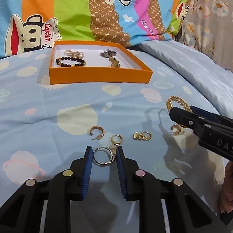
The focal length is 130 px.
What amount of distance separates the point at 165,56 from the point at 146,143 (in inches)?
15.46

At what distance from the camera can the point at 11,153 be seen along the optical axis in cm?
10.1

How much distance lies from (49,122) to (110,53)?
0.277 m

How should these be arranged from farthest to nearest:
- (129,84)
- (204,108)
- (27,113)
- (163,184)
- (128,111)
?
1. (204,108)
2. (129,84)
3. (128,111)
4. (27,113)
5. (163,184)

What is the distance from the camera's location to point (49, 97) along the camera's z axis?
6.74 inches

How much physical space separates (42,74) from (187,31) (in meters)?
1.265

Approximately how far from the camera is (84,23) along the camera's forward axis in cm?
39.1

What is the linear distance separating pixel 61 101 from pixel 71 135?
61 millimetres

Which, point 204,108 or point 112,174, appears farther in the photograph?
point 204,108

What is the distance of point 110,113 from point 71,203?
126 millimetres

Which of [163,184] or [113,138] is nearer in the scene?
[163,184]

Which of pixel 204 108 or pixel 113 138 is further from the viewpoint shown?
pixel 204 108

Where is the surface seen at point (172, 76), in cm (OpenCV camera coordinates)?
(17.5, -12.3, 35.1)

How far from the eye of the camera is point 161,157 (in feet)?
0.492

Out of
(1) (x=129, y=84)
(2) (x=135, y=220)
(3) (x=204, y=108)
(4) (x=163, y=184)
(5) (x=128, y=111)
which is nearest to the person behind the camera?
(4) (x=163, y=184)

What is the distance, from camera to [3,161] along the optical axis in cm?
9.1

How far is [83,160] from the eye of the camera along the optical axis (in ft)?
0.292

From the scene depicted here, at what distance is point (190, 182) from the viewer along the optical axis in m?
0.131

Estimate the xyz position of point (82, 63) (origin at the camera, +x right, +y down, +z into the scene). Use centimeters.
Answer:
(-7.5, -11.9, 25.9)

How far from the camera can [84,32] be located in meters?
0.406

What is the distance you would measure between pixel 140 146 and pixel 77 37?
0.461 metres

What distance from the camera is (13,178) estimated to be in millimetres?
85

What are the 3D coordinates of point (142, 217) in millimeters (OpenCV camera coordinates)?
(14, 47, 44)
